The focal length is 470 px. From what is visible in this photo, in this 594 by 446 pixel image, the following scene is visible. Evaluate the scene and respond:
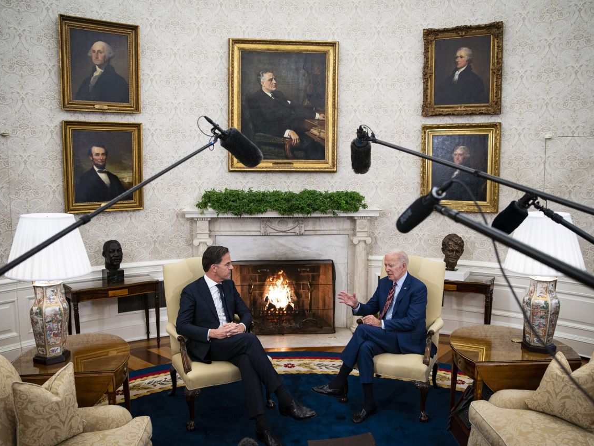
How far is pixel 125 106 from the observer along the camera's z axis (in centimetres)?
575

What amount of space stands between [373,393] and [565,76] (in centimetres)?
433

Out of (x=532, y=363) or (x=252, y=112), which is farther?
(x=252, y=112)

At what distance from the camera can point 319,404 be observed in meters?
4.20

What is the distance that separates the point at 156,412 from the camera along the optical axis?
4.06 metres

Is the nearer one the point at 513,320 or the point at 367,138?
the point at 367,138

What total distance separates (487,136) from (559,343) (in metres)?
2.93

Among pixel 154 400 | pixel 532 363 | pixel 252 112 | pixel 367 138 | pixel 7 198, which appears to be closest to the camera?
pixel 367 138

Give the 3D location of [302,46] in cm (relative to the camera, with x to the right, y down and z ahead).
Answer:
(7, -231, 613)

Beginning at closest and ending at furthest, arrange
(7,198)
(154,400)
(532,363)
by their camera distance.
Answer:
(532,363)
(154,400)
(7,198)

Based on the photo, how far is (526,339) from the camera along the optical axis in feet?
12.3

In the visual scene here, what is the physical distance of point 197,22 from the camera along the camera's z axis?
236 inches

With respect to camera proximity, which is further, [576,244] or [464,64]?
[464,64]

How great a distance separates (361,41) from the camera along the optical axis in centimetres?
621

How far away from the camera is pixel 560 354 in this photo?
120 inches

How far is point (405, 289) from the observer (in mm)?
4275

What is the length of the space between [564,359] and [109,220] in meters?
5.02

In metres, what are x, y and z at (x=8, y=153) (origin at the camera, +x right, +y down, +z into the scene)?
(-3.20, -0.77, 5.17)

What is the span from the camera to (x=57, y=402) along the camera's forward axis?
255 centimetres

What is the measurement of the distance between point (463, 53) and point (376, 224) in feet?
7.98

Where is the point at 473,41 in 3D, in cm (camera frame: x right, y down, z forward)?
(222, -228, 588)

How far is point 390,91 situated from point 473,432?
443 cm

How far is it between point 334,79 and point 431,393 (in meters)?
3.99
